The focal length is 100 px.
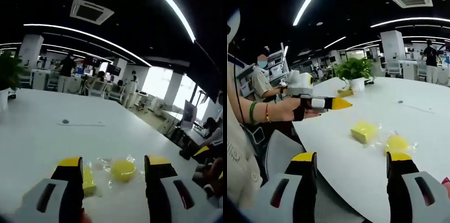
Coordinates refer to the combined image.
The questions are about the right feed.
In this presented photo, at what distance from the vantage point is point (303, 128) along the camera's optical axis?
61.7cm

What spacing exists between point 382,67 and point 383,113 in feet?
16.095

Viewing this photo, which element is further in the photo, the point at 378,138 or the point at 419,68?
the point at 419,68

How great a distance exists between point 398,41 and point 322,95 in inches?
204.52

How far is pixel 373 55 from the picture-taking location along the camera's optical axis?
483.4cm

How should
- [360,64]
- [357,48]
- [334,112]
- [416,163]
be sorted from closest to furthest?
[416,163] → [334,112] → [360,64] → [357,48]

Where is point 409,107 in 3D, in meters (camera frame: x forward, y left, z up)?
(0.470, -0.416, 0.023)

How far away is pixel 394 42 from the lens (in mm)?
3527

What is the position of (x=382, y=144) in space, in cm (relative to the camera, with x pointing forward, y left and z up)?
(33.8, -16.9, -13.1)

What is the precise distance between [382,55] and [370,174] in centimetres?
594.7

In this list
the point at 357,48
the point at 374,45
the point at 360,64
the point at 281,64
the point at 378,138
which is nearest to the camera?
the point at 378,138

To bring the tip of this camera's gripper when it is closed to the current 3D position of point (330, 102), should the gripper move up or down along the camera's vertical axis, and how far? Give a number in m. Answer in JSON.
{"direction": "up", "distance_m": 0.079}

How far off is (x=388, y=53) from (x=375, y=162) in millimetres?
5607

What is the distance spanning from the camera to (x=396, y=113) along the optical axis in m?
0.470

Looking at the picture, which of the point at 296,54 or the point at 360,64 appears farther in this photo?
the point at 296,54

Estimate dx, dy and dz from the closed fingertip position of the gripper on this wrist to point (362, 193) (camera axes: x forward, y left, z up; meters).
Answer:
(0.078, -0.031, -0.187)

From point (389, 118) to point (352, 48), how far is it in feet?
19.804

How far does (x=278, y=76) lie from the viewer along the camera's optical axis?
1.809m

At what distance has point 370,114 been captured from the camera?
0.539 metres

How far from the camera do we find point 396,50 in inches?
145.17

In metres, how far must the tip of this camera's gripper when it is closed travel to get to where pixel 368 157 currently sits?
0.232

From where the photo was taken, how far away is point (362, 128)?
40.1 centimetres

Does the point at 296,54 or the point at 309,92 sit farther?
the point at 296,54

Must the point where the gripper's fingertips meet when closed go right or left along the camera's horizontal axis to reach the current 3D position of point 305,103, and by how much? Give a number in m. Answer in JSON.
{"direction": "left", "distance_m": 0.119}

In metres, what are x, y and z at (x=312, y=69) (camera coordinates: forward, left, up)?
(5.506, 1.639, 2.520)

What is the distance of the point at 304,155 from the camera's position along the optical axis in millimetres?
97

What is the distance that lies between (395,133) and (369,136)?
4.86 inches
